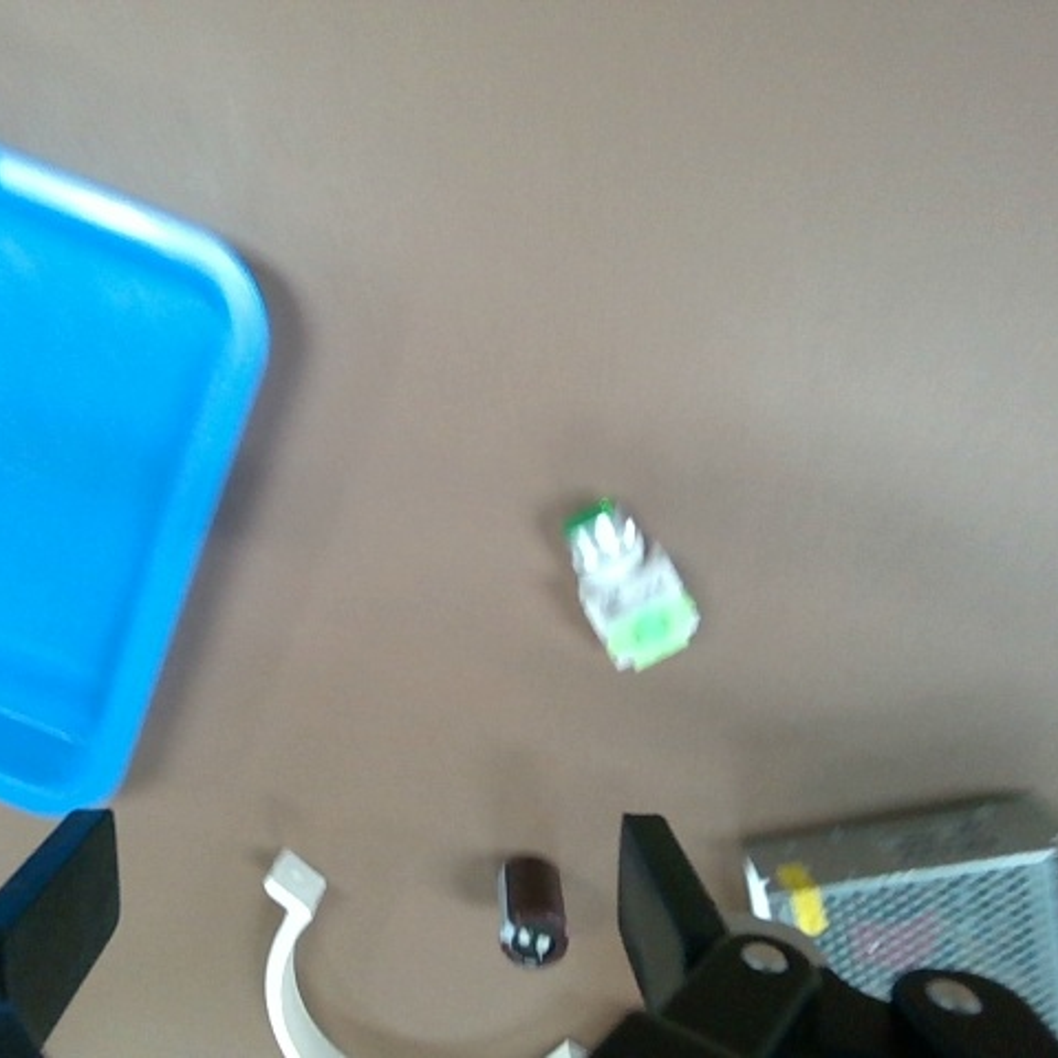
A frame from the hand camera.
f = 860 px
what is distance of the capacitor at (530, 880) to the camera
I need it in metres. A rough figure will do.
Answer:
0.39
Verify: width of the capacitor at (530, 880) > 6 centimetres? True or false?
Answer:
false
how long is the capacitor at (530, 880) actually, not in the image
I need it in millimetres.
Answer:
49
